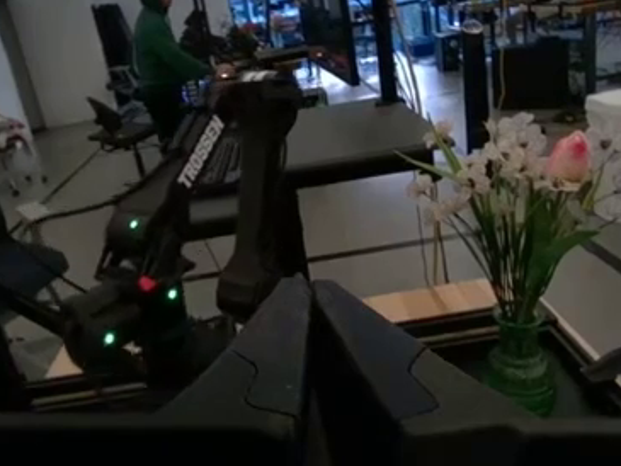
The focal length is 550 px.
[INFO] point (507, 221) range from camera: 55.0 centimeters
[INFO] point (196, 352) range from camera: 61.2 centimeters
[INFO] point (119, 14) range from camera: 526.4 centimeters
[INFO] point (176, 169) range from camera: 57.7 centimeters
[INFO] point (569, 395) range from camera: 66.0 centimeters
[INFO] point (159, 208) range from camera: 54.9 centimeters
